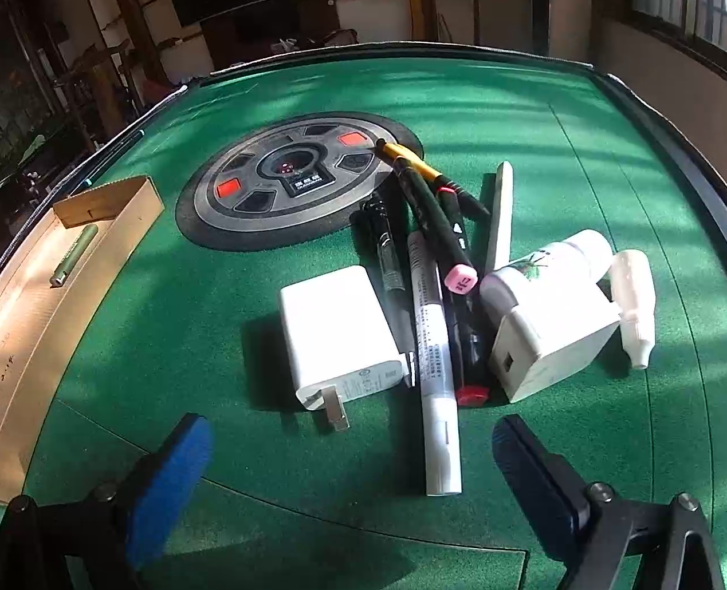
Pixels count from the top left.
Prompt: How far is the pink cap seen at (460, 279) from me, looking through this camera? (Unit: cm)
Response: Roughly 15.9 centimetres.

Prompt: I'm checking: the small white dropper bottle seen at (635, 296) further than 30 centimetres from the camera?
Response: Nope.

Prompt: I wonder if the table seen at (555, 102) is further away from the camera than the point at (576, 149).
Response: Yep.

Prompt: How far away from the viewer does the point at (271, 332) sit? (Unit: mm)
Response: Roughly 189 millimetres.

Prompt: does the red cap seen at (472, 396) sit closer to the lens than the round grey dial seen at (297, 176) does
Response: Yep.

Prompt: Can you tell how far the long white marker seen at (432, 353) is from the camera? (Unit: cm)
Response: Roughly 15.1 centimetres.

